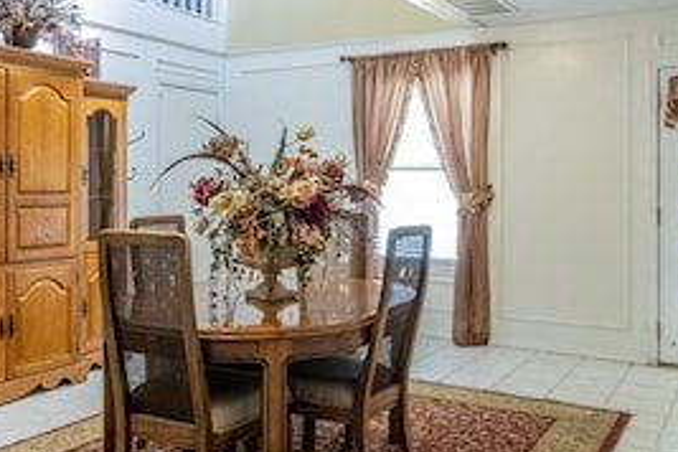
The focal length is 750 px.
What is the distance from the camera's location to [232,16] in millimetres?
6680

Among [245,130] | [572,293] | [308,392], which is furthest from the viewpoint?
[245,130]

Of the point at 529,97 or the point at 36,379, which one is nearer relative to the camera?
the point at 36,379

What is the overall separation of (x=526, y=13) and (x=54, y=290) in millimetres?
3778

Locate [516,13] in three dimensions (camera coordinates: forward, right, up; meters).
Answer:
(5.50, 1.27, 1.55)

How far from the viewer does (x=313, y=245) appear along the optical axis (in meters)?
3.06

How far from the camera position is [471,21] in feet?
18.6

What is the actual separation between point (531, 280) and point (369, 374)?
3.22 m

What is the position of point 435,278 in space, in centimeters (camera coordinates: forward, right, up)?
(610, 75, -40)

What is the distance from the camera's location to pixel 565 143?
565 centimetres

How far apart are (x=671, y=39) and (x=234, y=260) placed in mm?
3746

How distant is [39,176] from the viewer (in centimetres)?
415

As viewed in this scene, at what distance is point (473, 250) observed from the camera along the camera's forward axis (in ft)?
19.1

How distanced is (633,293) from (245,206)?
3.50 metres

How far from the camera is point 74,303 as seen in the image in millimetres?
4426

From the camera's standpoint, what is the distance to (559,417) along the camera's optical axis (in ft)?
13.5

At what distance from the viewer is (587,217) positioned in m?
5.60

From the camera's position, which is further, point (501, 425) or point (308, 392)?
point (501, 425)

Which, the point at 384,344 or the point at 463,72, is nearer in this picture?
the point at 384,344

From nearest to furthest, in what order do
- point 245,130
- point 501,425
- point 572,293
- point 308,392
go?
point 308,392 → point 501,425 → point 572,293 → point 245,130

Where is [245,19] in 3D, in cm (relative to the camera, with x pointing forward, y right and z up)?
(663, -86, 188)

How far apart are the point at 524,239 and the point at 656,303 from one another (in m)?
0.98

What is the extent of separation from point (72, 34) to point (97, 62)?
0.36 metres
